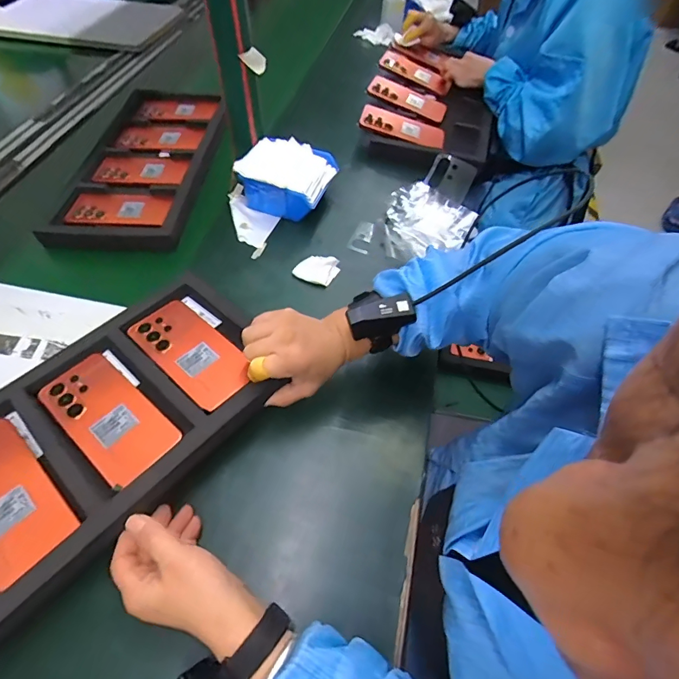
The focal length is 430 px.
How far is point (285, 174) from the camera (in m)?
0.71
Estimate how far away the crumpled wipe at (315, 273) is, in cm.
66.8
